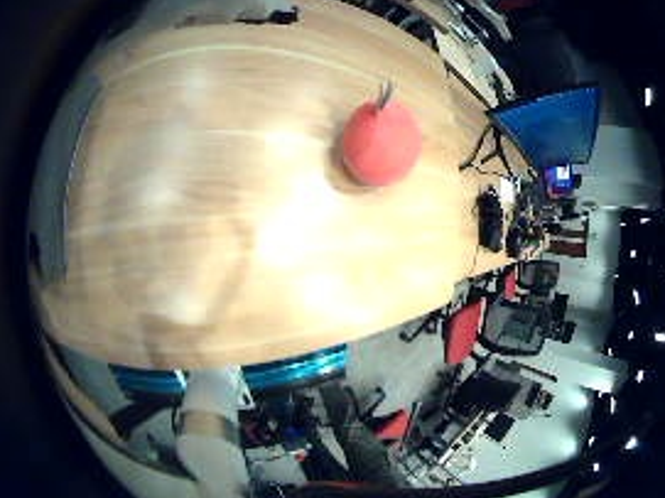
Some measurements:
Tell me whether the spot at x=315, y=273 is closer to the camera than the spot at x=423, y=148.
=> yes
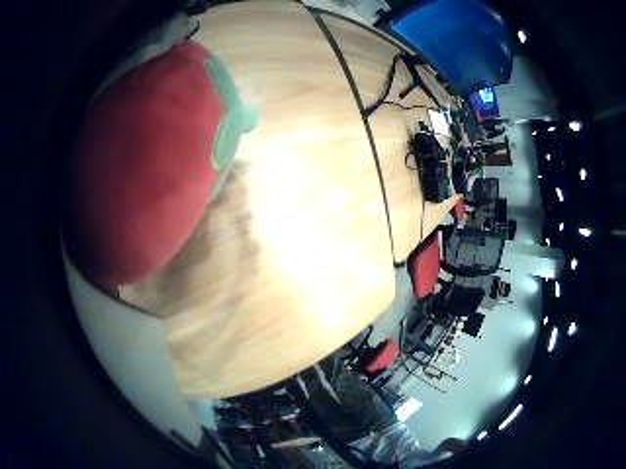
Tell me whether the spot at x=202, y=274 is closer to the camera than the spot at x=425, y=299.
=> yes
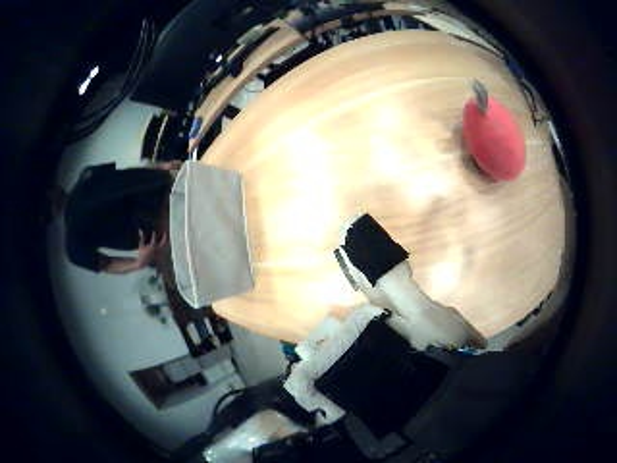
Tell me whether the spot at x=191, y=313 is closer to the camera than the spot at x=427, y=164.
=> no
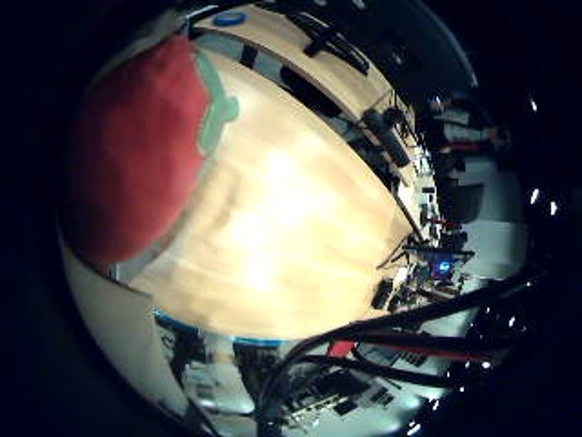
Tell me whether the spot at x=371, y=102 is closer to the camera than the spot at x=282, y=224.
=> no
